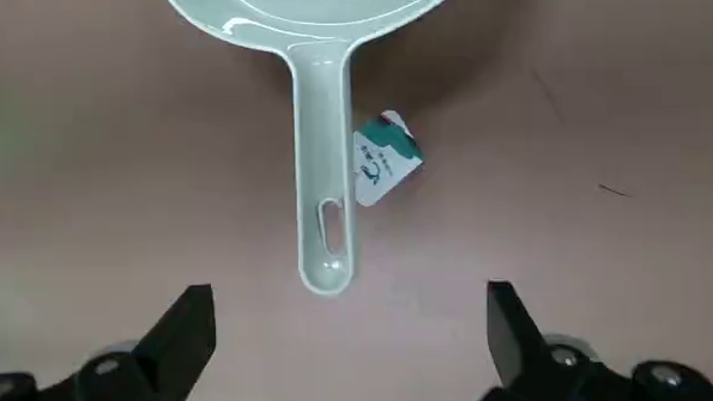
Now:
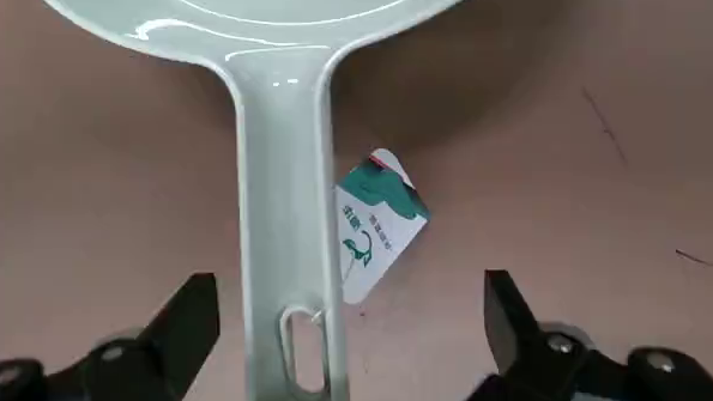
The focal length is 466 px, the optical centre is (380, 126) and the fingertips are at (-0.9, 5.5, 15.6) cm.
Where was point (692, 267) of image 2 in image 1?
[613, 197]
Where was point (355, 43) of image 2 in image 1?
[363, 37]
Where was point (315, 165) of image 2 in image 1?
[340, 118]
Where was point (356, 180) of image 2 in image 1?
[371, 130]
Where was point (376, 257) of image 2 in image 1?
[383, 180]
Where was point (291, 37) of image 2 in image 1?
[325, 33]
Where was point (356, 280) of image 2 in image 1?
[367, 191]
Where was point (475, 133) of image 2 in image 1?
[456, 99]
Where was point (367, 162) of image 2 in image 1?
[379, 118]
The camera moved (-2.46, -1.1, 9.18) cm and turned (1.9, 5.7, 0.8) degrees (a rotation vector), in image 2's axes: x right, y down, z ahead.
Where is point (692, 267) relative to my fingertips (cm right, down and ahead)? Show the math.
Match in image 1: (613, 197)
Lens distortion: small
Corrected for the turn = (613, 197) rotated by (-1.9, -5.7, -0.8) degrees = (560, 207)
Parallax in x = 560 − 692 = -132 px
Pixels from centre = 560 − 380 = 180 px
Depth = (focal length × move right − pixels from centre × move ahead) ÷ parallax = (466 × (-2.46) − 180 × 9.18) ÷ (-132) = (-1146.36 − 1652.4) ÷ (-132) = -2798.76 ÷ (-132) = 21.2 cm
Right of the camera ≈ 14.4 cm
Down from the camera ≈ 6.5 cm
From the fingertips = (right, down, depth) − fingertips = (14.4, 6.5, 21.2) − (-0.9, 5.5, 15.6) = (15.3, 1.0, 5.6) cm
Is that point where the fingertips would close? no
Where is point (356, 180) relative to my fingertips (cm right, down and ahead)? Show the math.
Match in image 1: (371, 130)
Lens distortion: small
Corrected for the turn = (371, 130) rotated by (-1.9, -5.7, -0.8) degrees = (325, 146)
Parallax in y = 146 − 180 = -34 px
Pixels from centre = 146 − 126 = 20 px
Depth = (focal length × move down − pixels from centre × move ahead) ÷ parallax = (466 × (-1.1) − 20 × 9.18) ÷ (-34) = (-512.6 − 183.6) ÷ (-34) = -696.2 ÷ (-34) = 20.5 cm
Right of the camera = (x − centre x) × depth ÷ focal length = (356 − 380) × 20.5 ÷ 466 = -1.1 cm
Down from the camera = (y − centre y) × depth ÷ focal length = (180 − 126) × 20.5 ÷ 466 = 2.4 cm
From the fingertips = (right, down, depth) − fingertips = (-1.1, 2.4, 20.5) − (-0.9, 5.5, 15.6) = (-0.2, -3.1, 4.9) cm
Is that point where the fingertips would close? no
